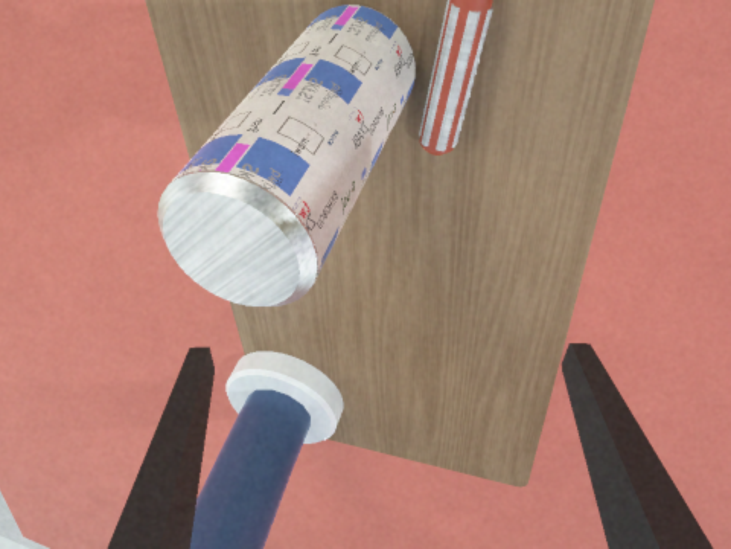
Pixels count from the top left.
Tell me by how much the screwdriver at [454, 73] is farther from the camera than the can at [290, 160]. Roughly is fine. around 71 mm
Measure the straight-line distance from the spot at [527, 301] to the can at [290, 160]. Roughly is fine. around 206 mm
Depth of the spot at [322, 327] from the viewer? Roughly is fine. around 418 mm
